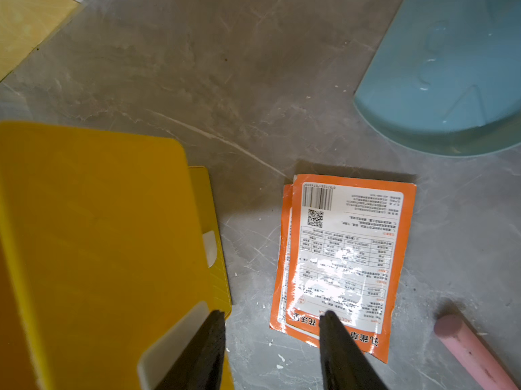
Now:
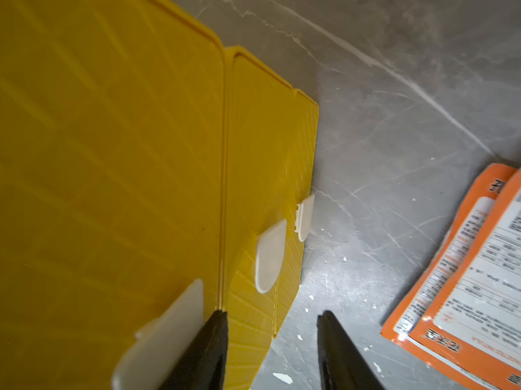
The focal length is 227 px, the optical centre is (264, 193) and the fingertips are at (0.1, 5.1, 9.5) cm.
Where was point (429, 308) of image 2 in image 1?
[289, 296]
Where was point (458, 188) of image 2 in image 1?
[279, 204]
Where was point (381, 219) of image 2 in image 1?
[247, 237]
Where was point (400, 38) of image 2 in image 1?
[220, 119]
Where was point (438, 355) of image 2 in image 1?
[308, 332]
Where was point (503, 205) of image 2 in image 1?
[298, 210]
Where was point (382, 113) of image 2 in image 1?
[225, 166]
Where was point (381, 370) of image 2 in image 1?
[284, 359]
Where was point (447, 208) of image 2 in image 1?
[279, 220]
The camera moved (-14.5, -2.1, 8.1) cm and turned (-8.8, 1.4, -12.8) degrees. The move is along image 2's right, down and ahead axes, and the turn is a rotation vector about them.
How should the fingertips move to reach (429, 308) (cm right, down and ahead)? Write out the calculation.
Same point in image 1: (289, 296)
Lens distortion: small
With the camera's turn undone = (289, 296) rotated by (8.8, -1.4, 12.8) degrees = (264, 259)
Shift in x = 264 - 429 = -165 px
Pixels from centre = 264 - 264 = 0 px
Depth = (focal length · move right - pixels from centre · move ahead) / shift = (227 · (-14.5) - 0 · 8.1) / (-165) = (-3291.5 - 0) / (-165) = -3291.5 / (-165) = 19.9 cm
Right of the camera ≈ 14.5 cm
Down from the camera ≈ 9.4 cm
Offset = (right, down, depth) - fingertips = (14.5, 9.4, 19.9) - (0.1, 5.1, 9.5) = (14.4, 4.3, 10.4) cm
If I closed now, would that point be between the fingertips? no
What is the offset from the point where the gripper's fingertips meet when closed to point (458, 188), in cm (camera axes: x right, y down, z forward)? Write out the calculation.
Same point in image 1: (279, 204)
Lens distortion: small
With the camera's turn undone = (279, 204) rotated by (8.8, -1.4, 12.8) degrees = (275, 172)
Shift in x = 275 - 458 = -183 px
Pixels from centre = 275 - 264 = 11 px
Depth = (focal length · move right - pixels from centre · move ahead) / shift = (227 · (-14.5) - 11 · 8.1) / (-183) = (-3291.5 - 89.1) / (-183) = -3380.6 / (-183) = 18.5 cm
Right of the camera = (x - centre x) · depth / focal length = (458 - 264) · 18.5 / 227 = 15.8 cm
Down from the camera = (y - centre y) · depth / focal length = (188 - 193) · 18.5 / 227 = -0.4 cm
Offset = (right, down, depth) - fingertips = (15.8, -0.4, 18.5) - (0.1, 5.1, 9.5) = (15.7, -5.5, 9.0) cm
If I closed now, would that point be between the fingertips? no
